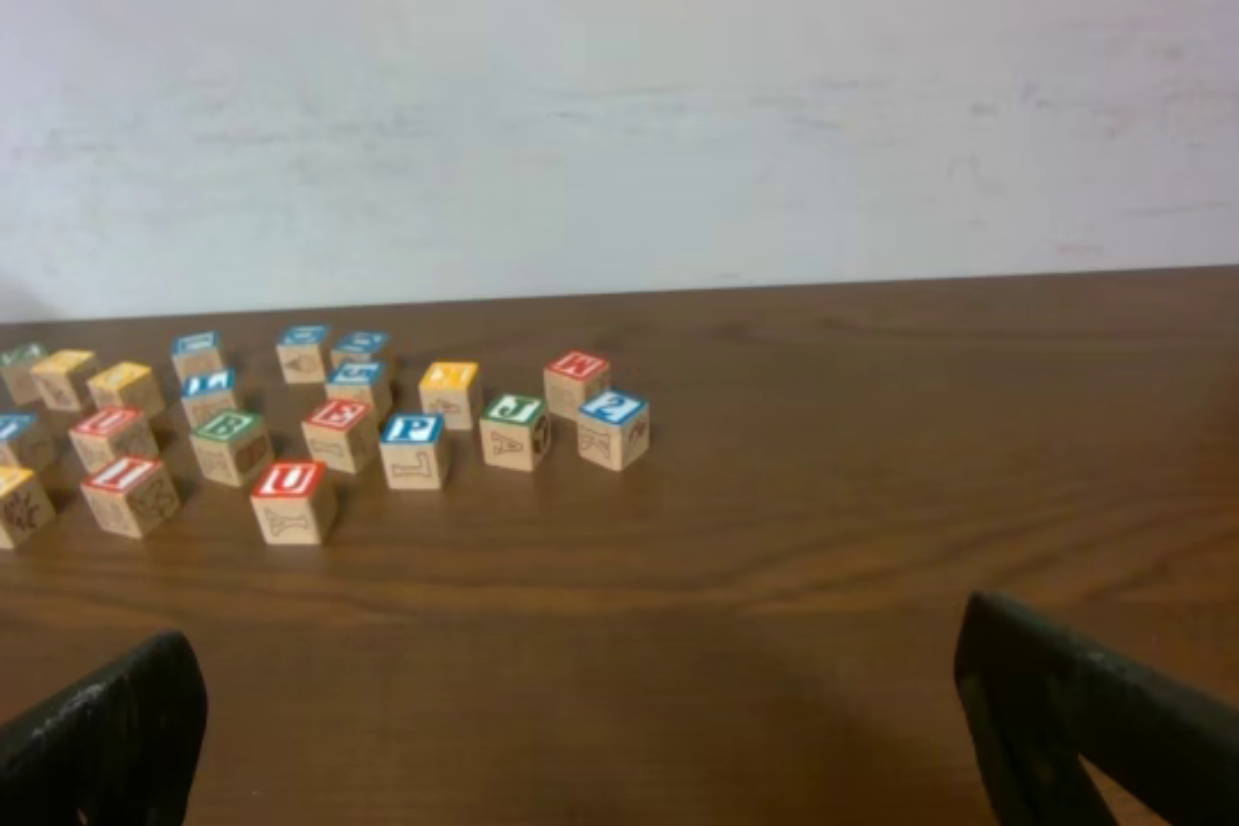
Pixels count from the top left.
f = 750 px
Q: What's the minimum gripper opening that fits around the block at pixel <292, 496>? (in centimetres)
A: 3.9 cm
